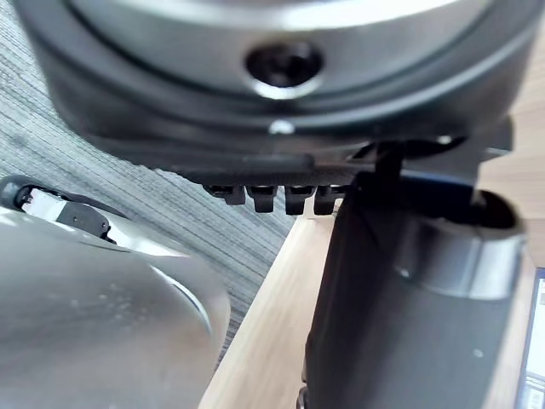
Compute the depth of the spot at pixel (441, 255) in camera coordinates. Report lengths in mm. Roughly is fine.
Depth: 39 mm.
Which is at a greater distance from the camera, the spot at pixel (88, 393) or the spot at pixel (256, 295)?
The spot at pixel (256, 295) is farther.
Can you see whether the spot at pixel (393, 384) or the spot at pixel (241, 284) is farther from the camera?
It would be the spot at pixel (241, 284).
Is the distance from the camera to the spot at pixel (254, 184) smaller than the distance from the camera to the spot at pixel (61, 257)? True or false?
True.
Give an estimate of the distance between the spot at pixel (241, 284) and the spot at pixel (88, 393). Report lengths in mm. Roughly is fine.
Roughly 574 mm.
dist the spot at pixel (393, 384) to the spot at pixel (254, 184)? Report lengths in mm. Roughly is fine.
Somewhere around 72 mm.
